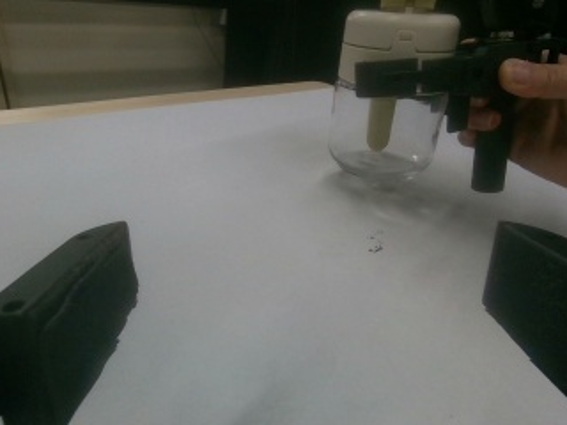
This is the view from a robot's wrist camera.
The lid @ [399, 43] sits 256 millimeters from the camera.
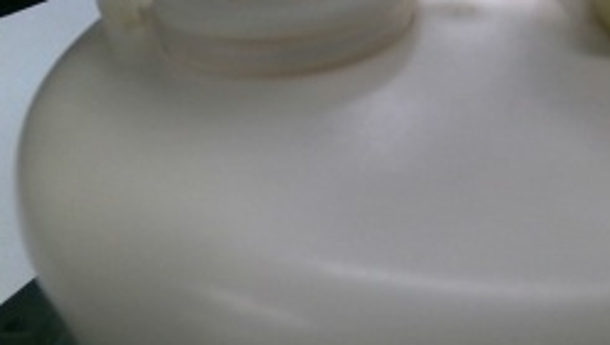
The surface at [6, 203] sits 232 millimeters from the camera.
